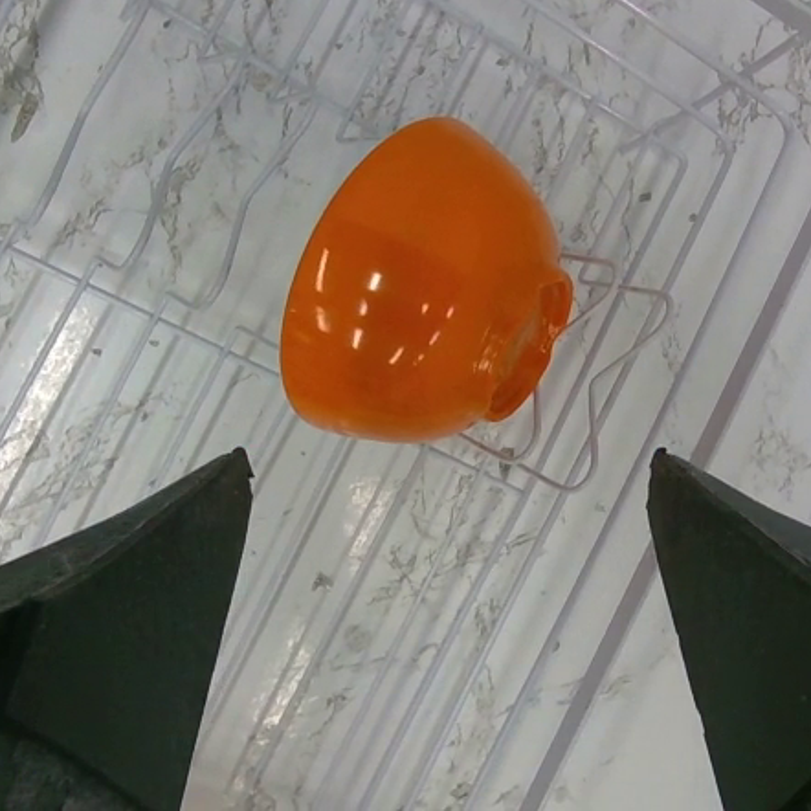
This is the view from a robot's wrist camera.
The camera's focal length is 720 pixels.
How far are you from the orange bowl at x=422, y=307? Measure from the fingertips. 7.7 cm
